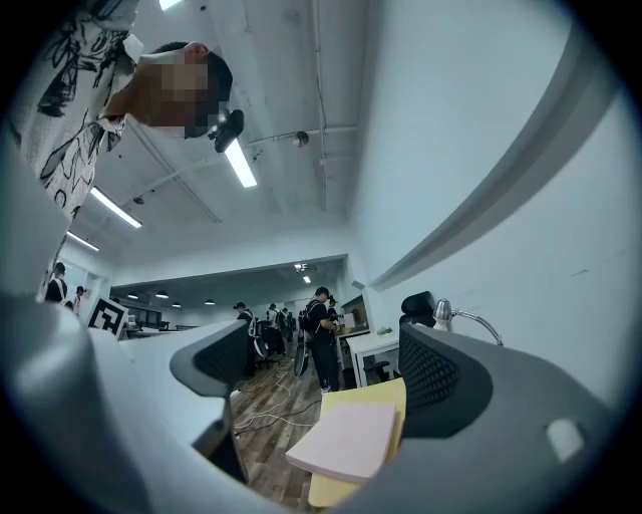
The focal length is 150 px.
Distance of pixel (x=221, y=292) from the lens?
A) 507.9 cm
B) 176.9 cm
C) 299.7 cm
A
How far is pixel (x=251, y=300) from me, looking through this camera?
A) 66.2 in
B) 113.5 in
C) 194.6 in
C
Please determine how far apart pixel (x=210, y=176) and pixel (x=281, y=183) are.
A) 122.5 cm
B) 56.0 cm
A
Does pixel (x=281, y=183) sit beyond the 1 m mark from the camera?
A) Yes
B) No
A
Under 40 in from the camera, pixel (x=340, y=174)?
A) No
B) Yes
A
